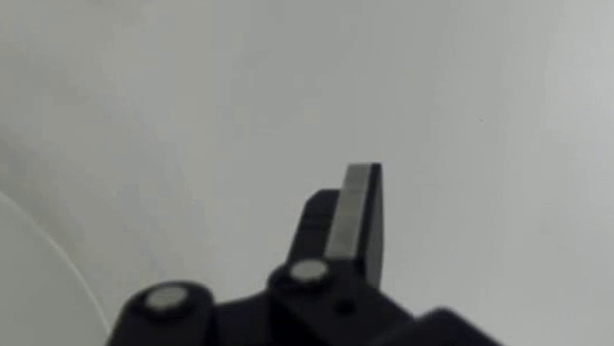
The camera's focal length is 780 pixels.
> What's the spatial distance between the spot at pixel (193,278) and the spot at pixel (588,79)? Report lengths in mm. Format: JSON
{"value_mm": 177}
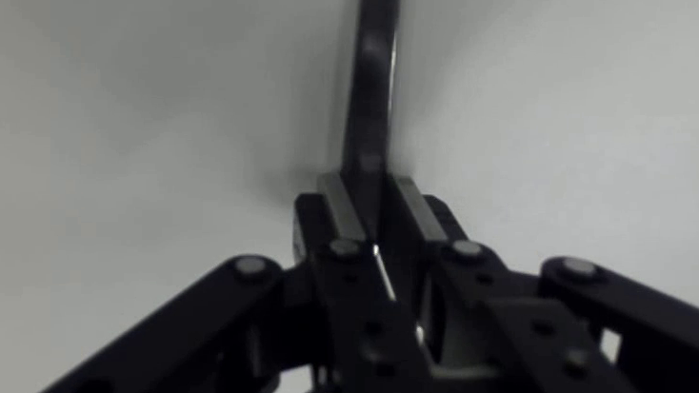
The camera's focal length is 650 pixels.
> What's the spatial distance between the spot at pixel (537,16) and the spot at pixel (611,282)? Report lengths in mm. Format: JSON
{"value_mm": 70}
